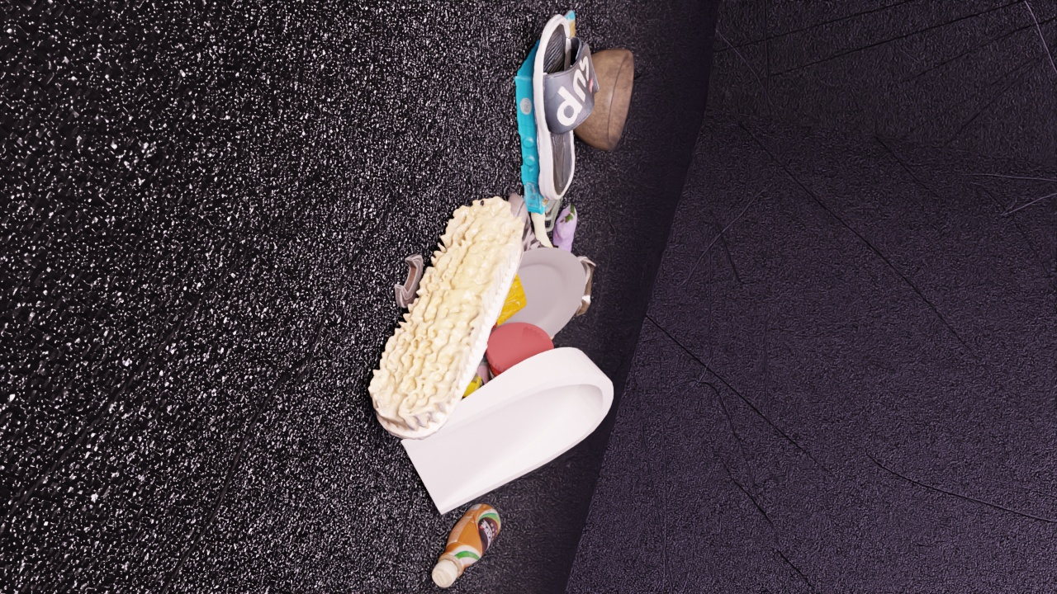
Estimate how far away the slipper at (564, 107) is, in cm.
96.0
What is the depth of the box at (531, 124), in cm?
105.2
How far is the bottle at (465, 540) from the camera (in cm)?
110.7
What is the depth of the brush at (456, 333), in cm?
75.9
